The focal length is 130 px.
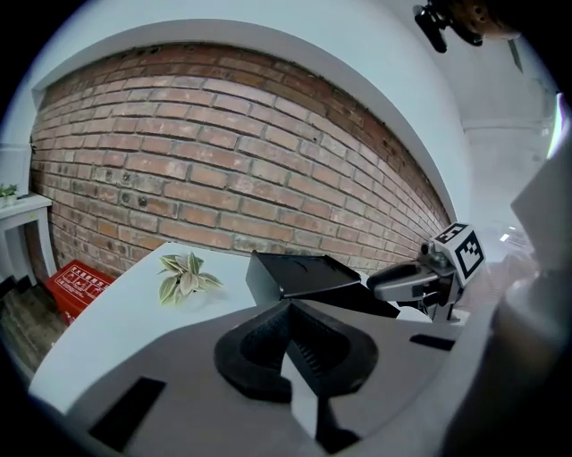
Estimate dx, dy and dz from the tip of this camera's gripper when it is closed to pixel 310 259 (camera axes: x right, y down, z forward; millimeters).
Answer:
(58, 31, 260)

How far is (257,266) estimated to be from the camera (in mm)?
250

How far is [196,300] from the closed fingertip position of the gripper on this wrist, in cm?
19.5

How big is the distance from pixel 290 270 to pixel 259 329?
204 millimetres

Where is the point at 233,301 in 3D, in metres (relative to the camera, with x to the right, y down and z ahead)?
(-0.101, 0.137, 0.228)

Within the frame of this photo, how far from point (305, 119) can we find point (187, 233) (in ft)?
1.720

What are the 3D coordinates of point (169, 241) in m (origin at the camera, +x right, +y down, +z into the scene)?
(-0.364, 0.038, 0.339)

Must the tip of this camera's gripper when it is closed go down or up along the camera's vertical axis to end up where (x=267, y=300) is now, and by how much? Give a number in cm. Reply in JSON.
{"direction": "down", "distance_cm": 6.3}

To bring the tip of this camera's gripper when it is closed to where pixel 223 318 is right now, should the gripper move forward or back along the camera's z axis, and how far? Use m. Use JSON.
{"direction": "back", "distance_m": 0.040}

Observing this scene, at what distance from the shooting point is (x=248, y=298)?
24.8 centimetres

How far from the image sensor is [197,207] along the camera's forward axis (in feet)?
1.140

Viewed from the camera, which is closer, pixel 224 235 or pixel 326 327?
pixel 326 327

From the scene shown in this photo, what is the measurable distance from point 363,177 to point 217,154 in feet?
1.750

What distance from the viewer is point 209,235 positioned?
375mm

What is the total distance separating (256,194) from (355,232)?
0.425 meters

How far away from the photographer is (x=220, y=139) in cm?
32.1

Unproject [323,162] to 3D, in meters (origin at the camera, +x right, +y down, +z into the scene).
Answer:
(0.124, -0.232, 0.427)

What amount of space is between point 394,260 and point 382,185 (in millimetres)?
489

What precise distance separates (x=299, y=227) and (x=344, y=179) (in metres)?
0.248

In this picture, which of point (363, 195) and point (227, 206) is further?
point (363, 195)

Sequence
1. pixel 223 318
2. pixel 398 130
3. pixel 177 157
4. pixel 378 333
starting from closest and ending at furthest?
pixel 378 333 → pixel 223 318 → pixel 177 157 → pixel 398 130

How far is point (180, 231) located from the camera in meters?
0.345

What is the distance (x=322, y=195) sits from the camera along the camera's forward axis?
1.489ft

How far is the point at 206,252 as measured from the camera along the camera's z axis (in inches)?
14.43

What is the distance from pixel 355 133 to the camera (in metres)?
0.434

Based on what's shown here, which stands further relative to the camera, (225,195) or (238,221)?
(238,221)

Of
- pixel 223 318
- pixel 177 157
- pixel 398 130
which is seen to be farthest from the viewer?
pixel 398 130
